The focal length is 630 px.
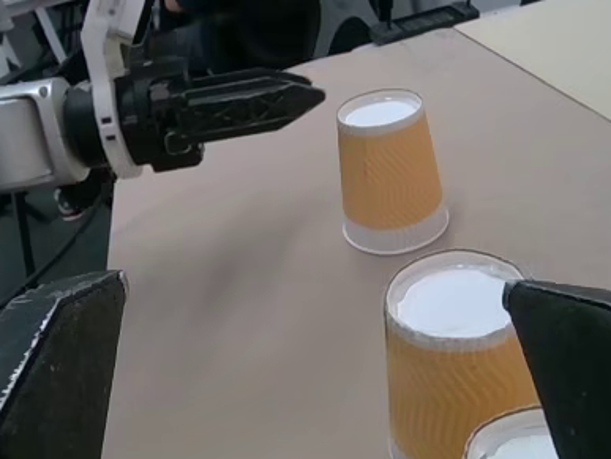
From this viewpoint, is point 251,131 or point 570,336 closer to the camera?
point 570,336

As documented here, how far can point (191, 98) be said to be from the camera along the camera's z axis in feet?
1.104

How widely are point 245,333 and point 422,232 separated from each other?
0.129m

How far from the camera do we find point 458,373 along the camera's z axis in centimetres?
21.9

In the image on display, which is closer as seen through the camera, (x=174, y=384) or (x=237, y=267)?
(x=174, y=384)

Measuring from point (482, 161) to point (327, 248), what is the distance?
0.147 meters

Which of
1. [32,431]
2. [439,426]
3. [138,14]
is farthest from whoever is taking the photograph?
[138,14]

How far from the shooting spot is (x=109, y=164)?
36.9 cm

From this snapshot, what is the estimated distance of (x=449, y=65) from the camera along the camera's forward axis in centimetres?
66.3

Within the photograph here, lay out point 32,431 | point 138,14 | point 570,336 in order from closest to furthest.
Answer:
point 32,431, point 570,336, point 138,14

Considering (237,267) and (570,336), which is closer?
(570,336)

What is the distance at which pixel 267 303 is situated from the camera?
38.6cm

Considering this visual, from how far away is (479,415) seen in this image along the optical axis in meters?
0.225

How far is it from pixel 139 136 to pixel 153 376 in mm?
135

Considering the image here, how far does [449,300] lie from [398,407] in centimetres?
4.9

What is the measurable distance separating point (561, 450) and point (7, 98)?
13.20 inches

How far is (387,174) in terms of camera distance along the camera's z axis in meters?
0.380

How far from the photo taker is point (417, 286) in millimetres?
245

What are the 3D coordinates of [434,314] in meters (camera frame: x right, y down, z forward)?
(0.047, 0.031, 0.229)

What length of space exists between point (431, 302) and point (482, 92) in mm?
405

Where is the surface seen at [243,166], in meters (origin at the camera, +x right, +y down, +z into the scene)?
(-0.055, -0.056, 0.551)

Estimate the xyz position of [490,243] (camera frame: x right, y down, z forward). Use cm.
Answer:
(11.4, 0.9, 39.4)

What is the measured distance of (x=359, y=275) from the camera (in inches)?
15.47
